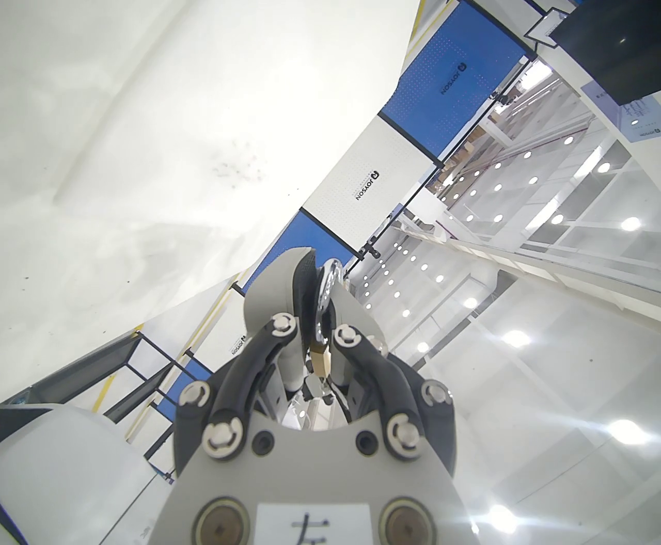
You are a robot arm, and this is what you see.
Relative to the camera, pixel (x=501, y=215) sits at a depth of 7.39 m.
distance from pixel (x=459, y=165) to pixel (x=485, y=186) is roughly 1.23 m
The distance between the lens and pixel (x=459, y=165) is 9.00 m.
